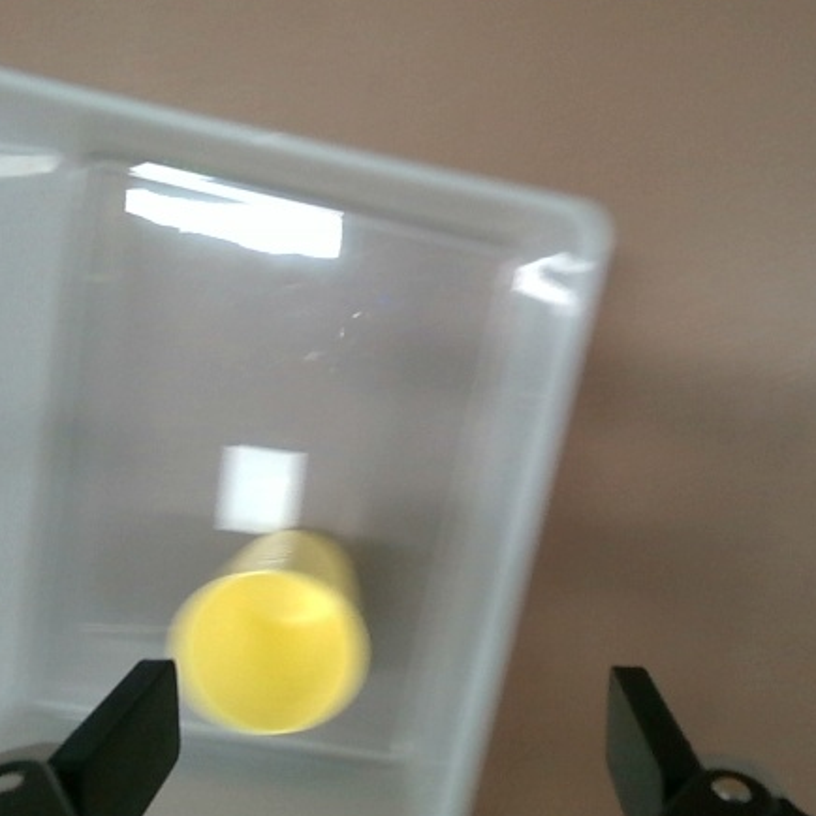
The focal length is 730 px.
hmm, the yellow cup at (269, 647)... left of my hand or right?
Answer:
left
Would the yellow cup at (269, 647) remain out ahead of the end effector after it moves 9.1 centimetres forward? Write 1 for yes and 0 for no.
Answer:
1
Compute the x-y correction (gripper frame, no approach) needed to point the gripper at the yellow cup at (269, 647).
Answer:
left: 7.2 centimetres, then down: 5.8 centimetres
